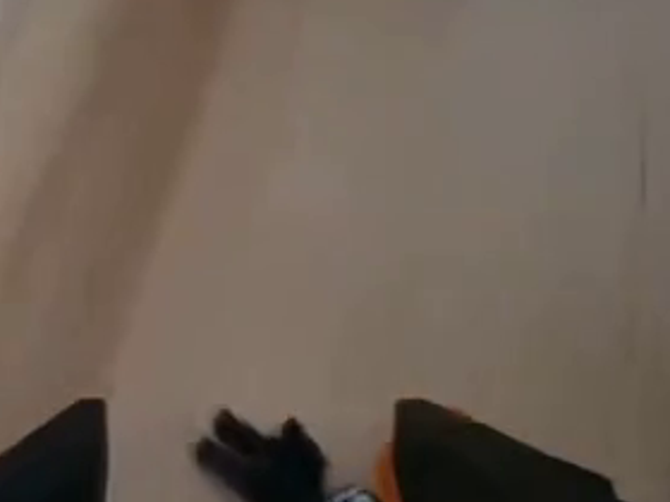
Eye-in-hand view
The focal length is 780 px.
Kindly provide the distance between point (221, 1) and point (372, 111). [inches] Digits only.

1.9

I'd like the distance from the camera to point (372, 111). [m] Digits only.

0.182

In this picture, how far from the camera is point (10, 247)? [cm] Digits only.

15.3

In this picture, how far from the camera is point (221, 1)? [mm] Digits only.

192

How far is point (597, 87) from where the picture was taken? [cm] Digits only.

19.4

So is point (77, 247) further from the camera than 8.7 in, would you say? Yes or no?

No.

